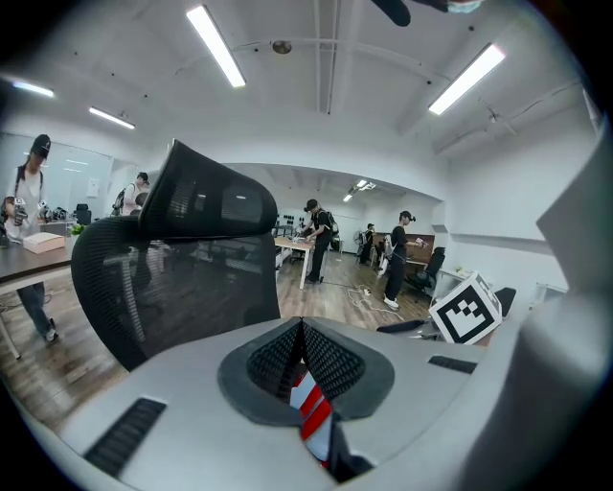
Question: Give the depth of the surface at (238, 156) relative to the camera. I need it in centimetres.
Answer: 252.9 cm

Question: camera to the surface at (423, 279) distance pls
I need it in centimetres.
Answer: 250.7 cm

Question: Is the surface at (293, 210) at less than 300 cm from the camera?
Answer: no

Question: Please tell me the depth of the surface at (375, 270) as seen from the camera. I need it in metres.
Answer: 4.807 m

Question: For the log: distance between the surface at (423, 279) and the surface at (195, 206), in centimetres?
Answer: 365.4 cm

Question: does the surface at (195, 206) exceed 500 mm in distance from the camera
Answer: no

